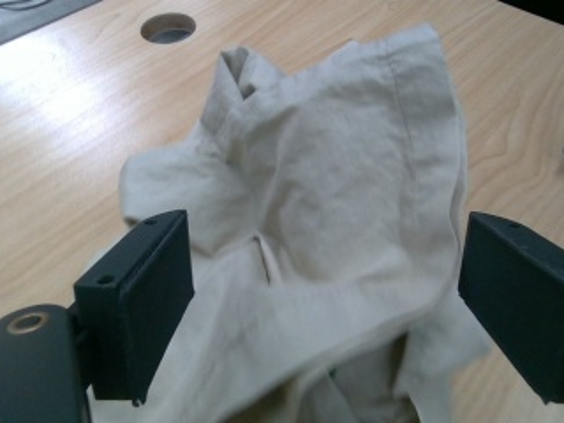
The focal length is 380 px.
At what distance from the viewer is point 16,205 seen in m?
0.241

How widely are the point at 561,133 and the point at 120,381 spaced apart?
31.6 cm

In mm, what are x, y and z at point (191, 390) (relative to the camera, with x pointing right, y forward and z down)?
(-41, 173, 81)

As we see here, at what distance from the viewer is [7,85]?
12.06 inches

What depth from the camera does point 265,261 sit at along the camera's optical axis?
203 millimetres

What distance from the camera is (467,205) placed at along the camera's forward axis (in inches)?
9.20

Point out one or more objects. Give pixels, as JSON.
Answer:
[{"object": "cloth", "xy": [335, 203]}]

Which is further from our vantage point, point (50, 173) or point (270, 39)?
point (270, 39)

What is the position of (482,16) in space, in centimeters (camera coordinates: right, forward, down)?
(18.7, 34.9, -18.2)

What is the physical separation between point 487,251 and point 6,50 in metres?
0.402

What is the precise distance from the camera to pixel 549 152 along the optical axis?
0.845 feet

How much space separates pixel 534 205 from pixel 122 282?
25.0cm

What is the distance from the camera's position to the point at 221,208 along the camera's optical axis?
22.5 cm

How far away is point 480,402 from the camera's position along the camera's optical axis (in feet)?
0.568

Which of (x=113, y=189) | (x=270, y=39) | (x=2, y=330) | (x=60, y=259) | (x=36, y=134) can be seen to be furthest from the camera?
(x=270, y=39)

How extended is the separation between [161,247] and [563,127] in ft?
1.003

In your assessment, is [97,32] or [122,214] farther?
[97,32]

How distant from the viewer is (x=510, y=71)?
1.003ft
